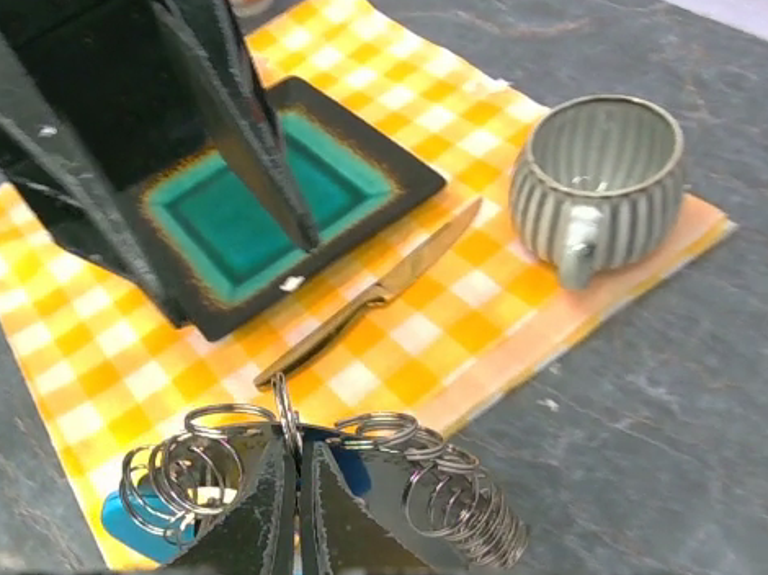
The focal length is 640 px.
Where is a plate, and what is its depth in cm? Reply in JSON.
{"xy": [231, 257], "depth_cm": 47.6}
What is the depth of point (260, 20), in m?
0.672
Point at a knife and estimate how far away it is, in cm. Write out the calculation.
Position in the image: (430, 252)
Edge pixels: (261, 388), (476, 215)
Span in pixels = sqrt((476 - 261)^2 + (388 - 215)^2) = 276 px
Physical span: about 19.8 cm
Depth = focal length * physical span / span in pixels = 640 * 19.8 / 276 = 45.9 cm
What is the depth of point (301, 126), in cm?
53.5
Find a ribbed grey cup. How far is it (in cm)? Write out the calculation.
Position in the image: (608, 229)
Edge pixels: (562, 105), (638, 261)
Span in pixels = sqrt((638 - 562)^2 + (261 - 105)^2) = 174 px
Physical span: about 10.7 cm
Depth = focal length * physical span / span in pixels = 640 * 10.7 / 174 = 39.4 cm
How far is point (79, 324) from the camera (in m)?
0.483
